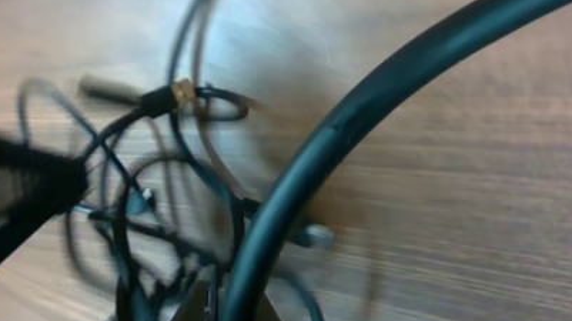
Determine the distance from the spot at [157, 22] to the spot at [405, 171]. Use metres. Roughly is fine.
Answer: 0.19 m
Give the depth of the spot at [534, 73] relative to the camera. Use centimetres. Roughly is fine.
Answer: 20 cm
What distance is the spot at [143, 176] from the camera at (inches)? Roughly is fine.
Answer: 12 in
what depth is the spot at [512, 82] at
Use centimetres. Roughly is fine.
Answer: 20 cm
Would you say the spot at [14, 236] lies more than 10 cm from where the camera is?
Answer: yes
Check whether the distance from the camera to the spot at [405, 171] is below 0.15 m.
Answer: no
